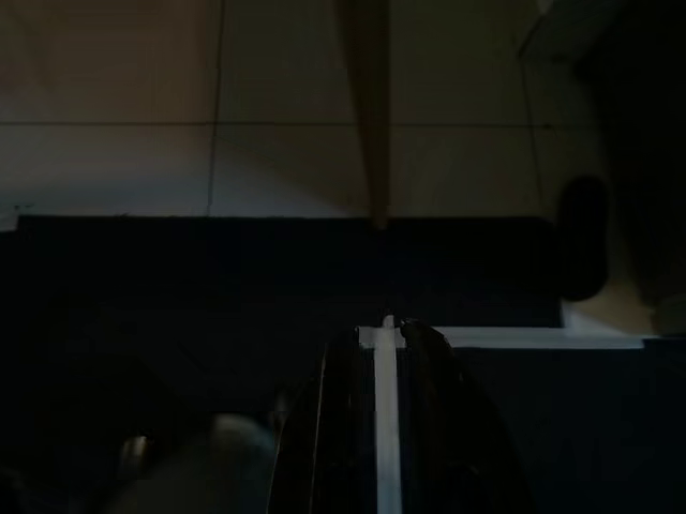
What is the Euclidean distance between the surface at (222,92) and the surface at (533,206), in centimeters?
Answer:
Approx. 57.2cm
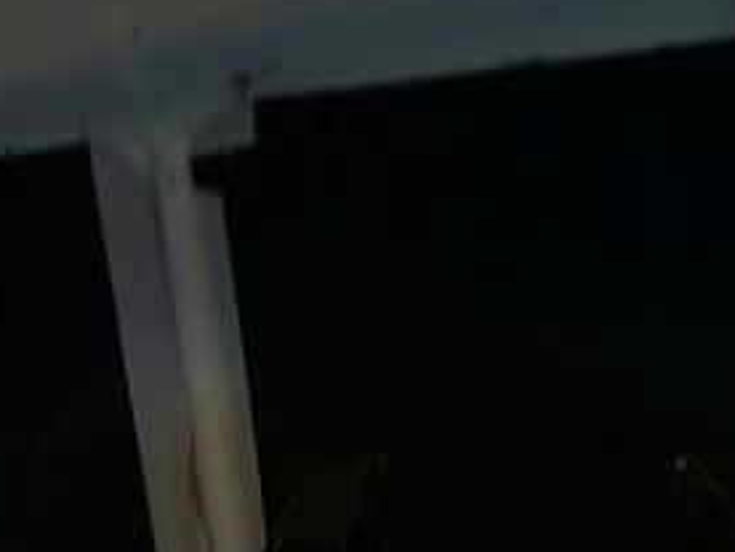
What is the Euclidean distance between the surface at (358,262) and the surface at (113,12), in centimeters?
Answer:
Approx. 21.7cm
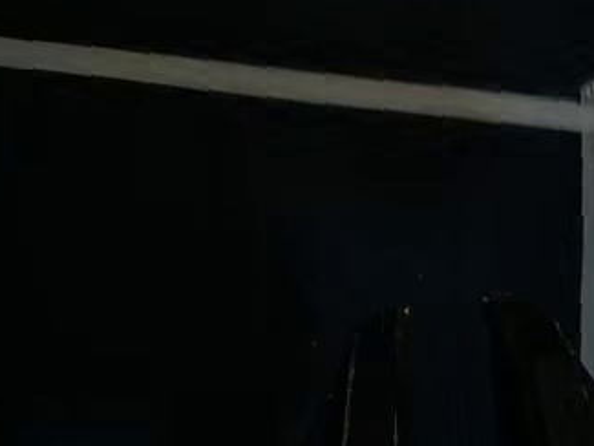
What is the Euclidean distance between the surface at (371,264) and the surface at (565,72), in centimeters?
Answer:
Approx. 27.9cm
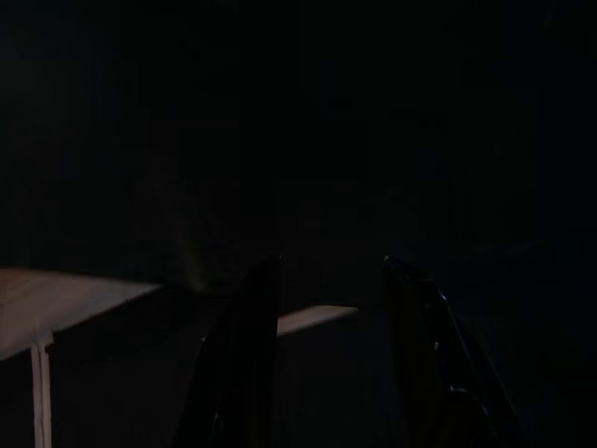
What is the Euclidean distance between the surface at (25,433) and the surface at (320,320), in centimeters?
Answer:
Approx. 90.7cm
